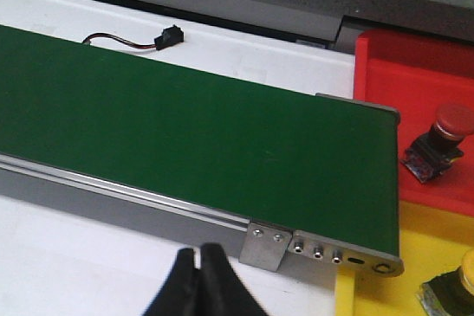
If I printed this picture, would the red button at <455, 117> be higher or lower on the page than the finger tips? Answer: higher
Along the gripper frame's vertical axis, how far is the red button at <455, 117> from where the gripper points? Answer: down: 2.3 centimetres
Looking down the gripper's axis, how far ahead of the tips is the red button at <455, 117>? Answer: approximately 26.8 centimetres
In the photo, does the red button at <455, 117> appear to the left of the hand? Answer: no
